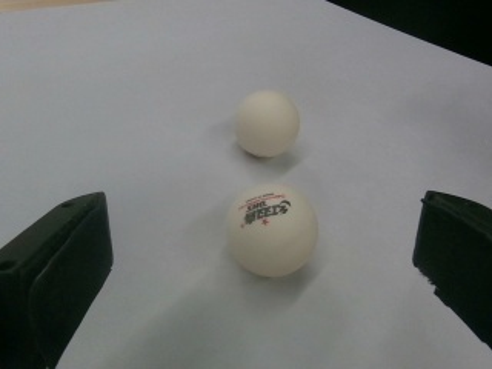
The real-world width of the plain ball is close to 36 mm.
The image puts the plain ball at a depth of 188 mm.
